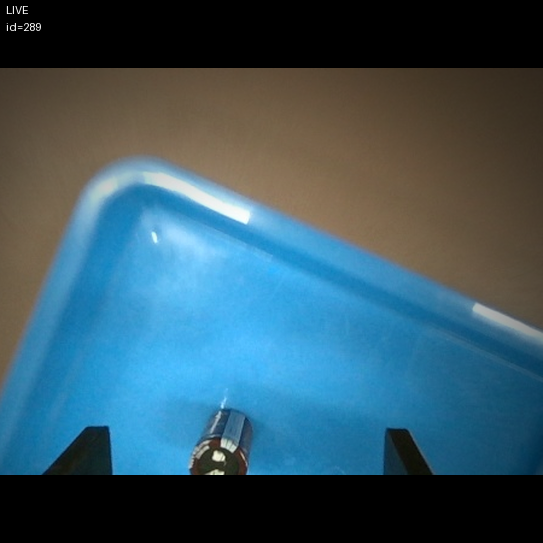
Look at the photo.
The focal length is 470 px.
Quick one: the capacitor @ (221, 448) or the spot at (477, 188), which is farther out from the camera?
It's the spot at (477, 188).
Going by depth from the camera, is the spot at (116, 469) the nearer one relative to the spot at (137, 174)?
No
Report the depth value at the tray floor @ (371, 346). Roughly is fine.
Roughly 0.27m from the viewpoint.
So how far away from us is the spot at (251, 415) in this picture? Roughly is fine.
I'd say 0.27m.
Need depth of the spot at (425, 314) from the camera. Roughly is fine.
Estimated at 0.25m.
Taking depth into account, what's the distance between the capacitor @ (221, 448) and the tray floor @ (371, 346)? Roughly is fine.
Just about 0.10m.
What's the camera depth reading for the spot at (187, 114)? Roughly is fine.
I'd say 0.27m.
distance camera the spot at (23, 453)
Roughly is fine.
It's about 0.27m away.
